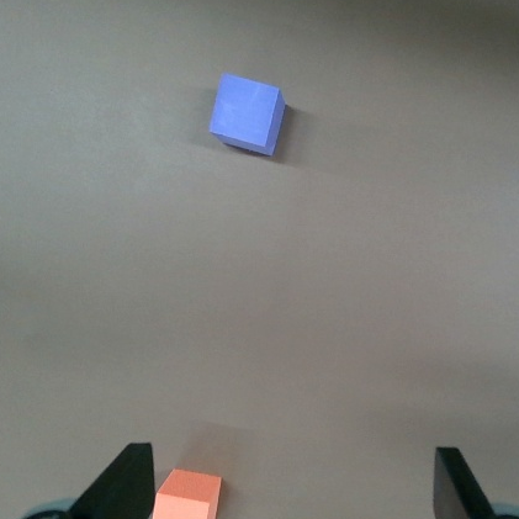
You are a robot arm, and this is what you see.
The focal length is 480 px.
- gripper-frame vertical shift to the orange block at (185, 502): 22.6 cm down
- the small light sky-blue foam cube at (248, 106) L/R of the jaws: left
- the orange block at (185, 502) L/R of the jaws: left
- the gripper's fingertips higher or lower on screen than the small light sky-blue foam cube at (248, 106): lower
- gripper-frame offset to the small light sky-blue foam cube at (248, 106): 6.7 cm left, 19.7 cm up, 33.8 cm forward
